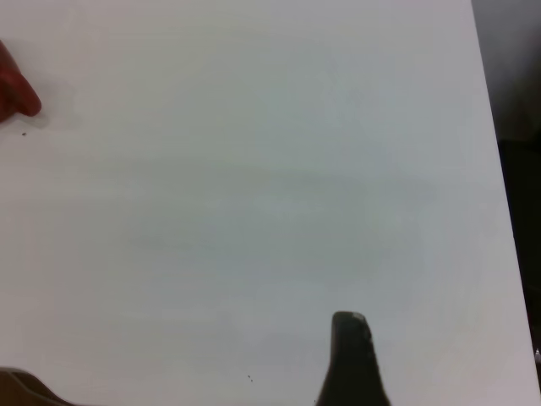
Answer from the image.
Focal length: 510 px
(1) How do the surface at (191, 262) and the surface at (381, 65) compare, which is closer to the camera?
Solution: The surface at (191, 262)
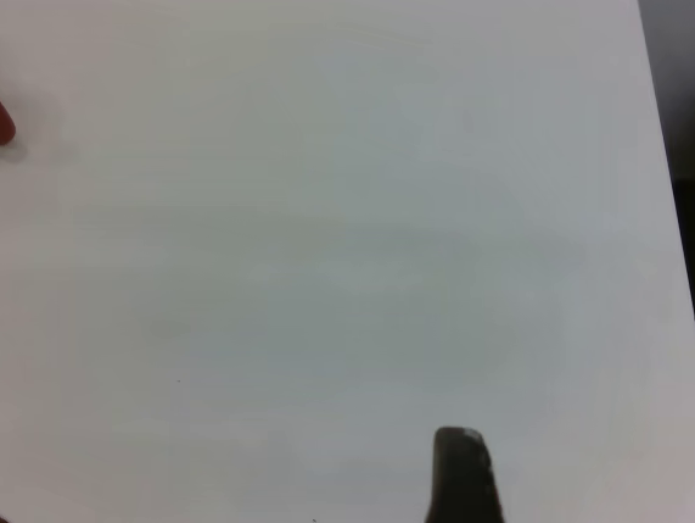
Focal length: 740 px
(2) How do the surface at (363, 157) and the surface at (386, 405) compare, which is closer to the camera?
Solution: The surface at (386, 405)
